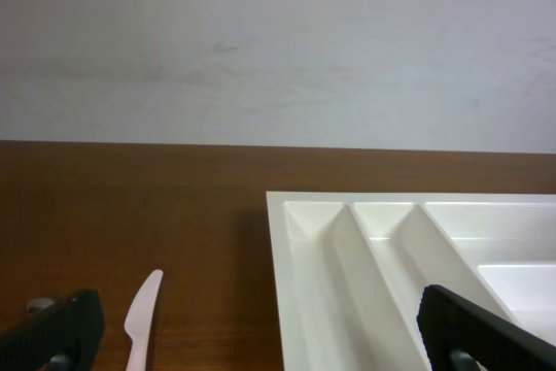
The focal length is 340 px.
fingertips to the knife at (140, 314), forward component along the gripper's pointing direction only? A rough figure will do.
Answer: 5 inches
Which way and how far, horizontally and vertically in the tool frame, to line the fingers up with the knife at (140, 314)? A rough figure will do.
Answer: 4 inches left, 6 inches down
